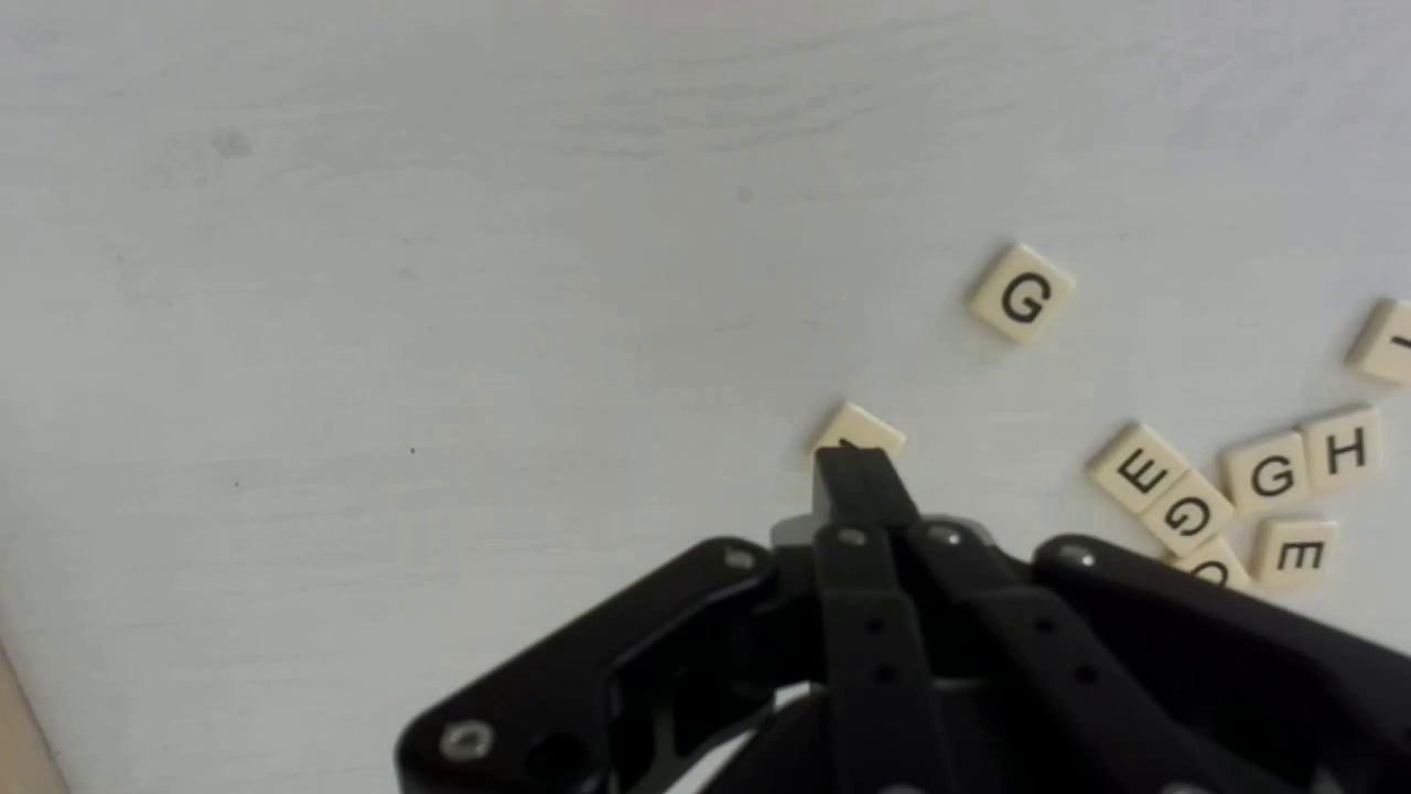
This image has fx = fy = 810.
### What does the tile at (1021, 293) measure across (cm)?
I'd say 2.0 cm.

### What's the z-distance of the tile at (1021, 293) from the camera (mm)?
The tile at (1021, 293) sits about 189 mm away.

